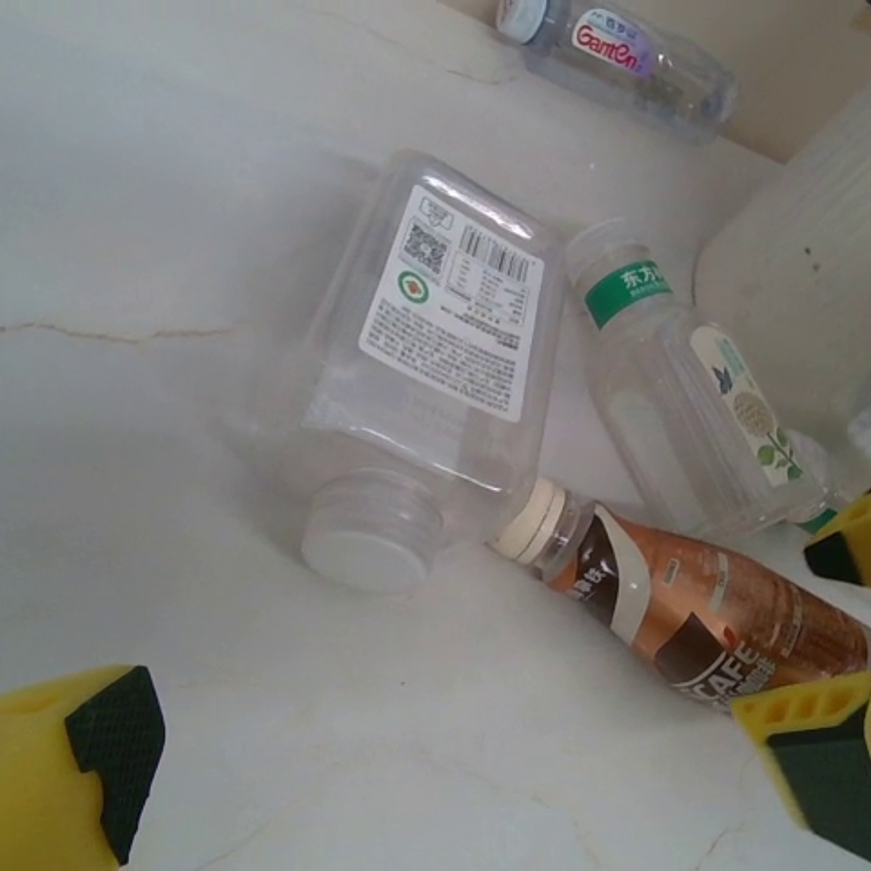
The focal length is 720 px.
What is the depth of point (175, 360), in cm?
24.2
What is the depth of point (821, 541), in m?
0.293
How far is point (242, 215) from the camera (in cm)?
28.6
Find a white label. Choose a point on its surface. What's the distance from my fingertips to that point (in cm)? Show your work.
Where the fingertips would meet: at (512, 700), depth ≈ 9.4 cm
White label: at (456, 300), depth ≈ 25.5 cm
Ahead = object depth - fingertip depth = 25.5 - 9.4 = 16.1 cm
Right of the fingertips ≈ -1.7 cm
Down from the fingertips ≈ -8.3 cm
Total distance = sqrt(ahead^2 + right^2 + down^2) = sqrt(16.1^2 + (-1.7)^2 + (-8.3)^2) = 18.2 cm
